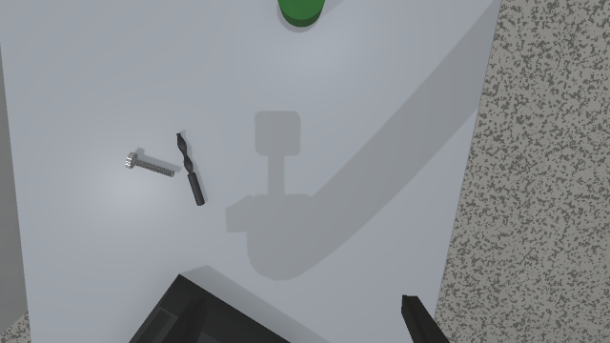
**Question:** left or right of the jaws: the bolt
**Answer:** left

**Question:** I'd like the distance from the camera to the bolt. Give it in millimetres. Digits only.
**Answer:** 436

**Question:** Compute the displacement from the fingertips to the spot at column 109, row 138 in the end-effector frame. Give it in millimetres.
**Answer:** 228 left, 3 up, 319 forward

